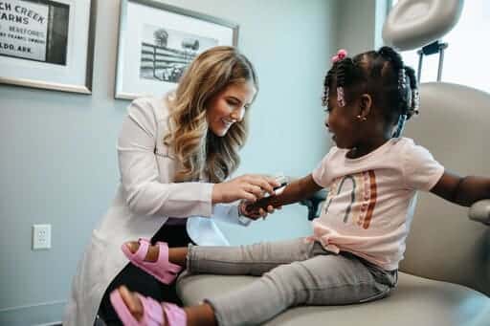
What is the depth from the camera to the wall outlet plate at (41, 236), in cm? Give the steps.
Edges: (42, 223), (42, 249)
True size parallel to the image plane ≈ 10.3 cm
Size in the image = 249 - 223 = 26 px
Focal length ≈ 390 px
Distance from the camera = focal length * true size / size in the image = 390 * 10.3 / 26 = 154.5 cm
